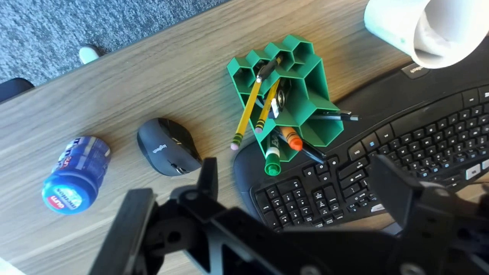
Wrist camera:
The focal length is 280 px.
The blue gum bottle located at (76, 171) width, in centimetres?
Approximately 5.6 centimetres.
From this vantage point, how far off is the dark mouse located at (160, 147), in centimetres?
Approximately 37.5 centimetres.
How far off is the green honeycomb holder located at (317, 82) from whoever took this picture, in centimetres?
Approximately 35.3 centimetres.
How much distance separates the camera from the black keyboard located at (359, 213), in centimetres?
Approximately 48.6 centimetres.
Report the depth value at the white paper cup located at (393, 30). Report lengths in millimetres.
Approximately 304 millimetres.
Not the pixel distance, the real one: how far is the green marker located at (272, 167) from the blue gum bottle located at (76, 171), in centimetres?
Approximately 22.2 centimetres.
